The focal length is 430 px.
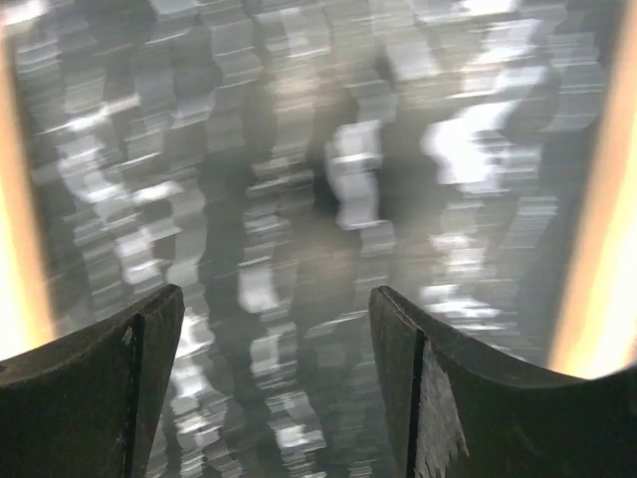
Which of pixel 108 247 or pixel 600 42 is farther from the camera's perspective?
pixel 108 247

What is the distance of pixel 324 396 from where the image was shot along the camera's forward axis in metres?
0.257

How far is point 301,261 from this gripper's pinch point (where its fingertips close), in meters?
0.084

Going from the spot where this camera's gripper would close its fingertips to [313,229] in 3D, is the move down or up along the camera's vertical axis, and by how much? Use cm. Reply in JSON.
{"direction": "up", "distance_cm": 2.4}

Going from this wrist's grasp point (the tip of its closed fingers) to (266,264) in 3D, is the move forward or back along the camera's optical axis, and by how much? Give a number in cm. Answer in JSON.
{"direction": "forward", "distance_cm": 8.6}

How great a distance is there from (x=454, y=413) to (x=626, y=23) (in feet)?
0.636

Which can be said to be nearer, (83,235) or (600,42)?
(600,42)

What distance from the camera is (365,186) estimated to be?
8.51 inches

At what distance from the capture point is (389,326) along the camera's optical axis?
0.118 m

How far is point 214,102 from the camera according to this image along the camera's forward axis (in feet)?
0.689

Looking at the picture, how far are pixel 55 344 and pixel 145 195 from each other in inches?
6.00

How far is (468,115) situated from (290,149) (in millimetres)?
85

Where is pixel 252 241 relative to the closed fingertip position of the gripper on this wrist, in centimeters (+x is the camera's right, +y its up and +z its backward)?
(-2.0, 1.8, -8.2)

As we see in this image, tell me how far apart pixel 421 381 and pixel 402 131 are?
0.466 ft

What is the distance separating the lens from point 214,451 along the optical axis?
0.916ft

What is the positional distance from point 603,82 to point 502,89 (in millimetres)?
42

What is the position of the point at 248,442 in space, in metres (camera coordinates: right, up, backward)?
(-0.045, -0.131, -0.274)

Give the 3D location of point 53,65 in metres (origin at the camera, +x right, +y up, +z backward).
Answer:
(-0.135, 0.088, -0.211)

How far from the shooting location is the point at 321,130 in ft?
0.689

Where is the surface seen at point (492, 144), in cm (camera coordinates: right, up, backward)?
(8.0, 4.4, -20.5)

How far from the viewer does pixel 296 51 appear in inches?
7.87

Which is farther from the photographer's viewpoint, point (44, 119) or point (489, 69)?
point (44, 119)

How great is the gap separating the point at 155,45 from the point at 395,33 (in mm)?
113

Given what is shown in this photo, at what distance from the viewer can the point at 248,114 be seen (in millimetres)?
211

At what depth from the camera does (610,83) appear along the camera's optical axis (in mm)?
192
